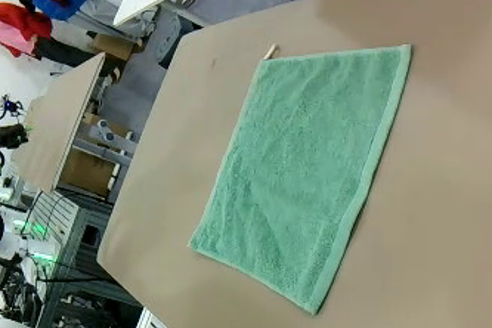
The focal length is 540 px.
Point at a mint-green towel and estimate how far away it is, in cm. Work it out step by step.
Pixel: (308, 141)
Edges: (255, 278), (343, 52)
Span in pixels = √((343 - 255)² + (278 - 52)²) = 243 px
Physical span ≈ 33.7 cm
Distance = focal length · physical span / span in pixels = 540 · 33.7 / 243 = 74.9 cm
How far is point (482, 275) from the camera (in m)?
0.430
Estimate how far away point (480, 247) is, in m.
0.439
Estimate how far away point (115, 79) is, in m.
5.589
